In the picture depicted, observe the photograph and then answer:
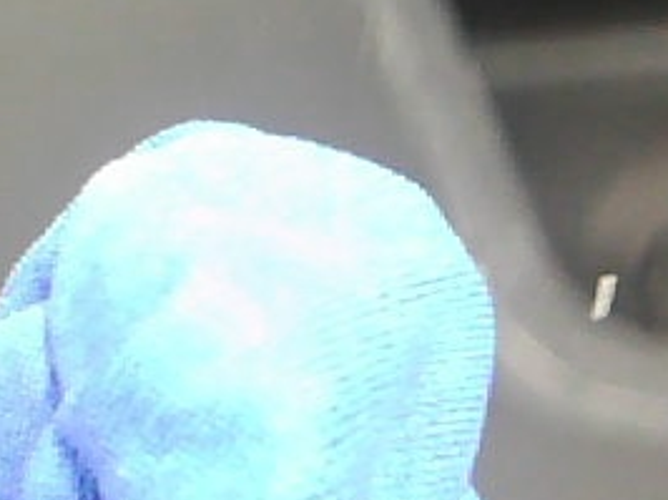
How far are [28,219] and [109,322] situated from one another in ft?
0.768

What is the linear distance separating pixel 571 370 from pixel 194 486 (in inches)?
9.03

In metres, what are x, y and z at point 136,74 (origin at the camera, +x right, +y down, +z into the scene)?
(-0.060, -0.054, 0.381)

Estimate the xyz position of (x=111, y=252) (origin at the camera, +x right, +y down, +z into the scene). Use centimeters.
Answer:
(-2.0, 0.0, 11.5)

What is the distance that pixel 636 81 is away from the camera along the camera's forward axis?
697 mm

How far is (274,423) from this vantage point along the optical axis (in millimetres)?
107

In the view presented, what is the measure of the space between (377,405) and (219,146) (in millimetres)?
33

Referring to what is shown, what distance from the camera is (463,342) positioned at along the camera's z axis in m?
0.123

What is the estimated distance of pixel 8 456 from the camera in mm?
123

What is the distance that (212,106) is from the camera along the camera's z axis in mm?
375

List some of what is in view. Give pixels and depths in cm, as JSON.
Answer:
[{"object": "blue cloth", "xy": [237, 345], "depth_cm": 11.1}]

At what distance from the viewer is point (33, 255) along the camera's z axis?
0.447 ft

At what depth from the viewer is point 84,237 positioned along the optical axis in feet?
0.395

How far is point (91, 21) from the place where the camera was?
39.4 cm

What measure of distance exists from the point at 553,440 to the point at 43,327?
0.682ft
